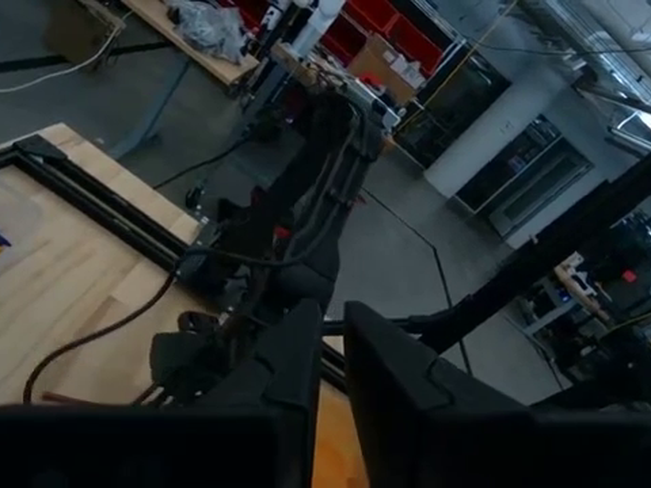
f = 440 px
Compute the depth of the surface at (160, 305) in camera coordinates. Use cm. Approximately 66.9 centimetres.
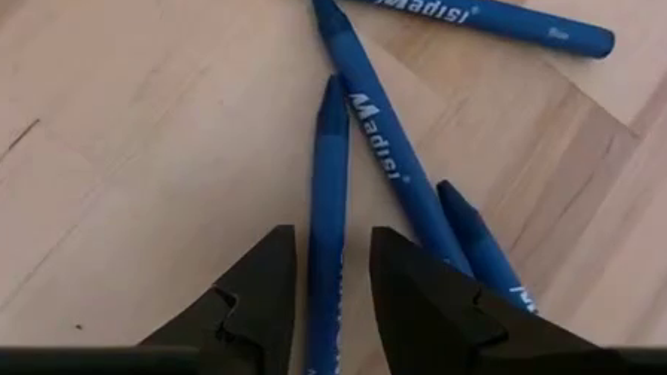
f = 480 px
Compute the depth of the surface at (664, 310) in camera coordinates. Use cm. Approximately 12.7 centimetres.
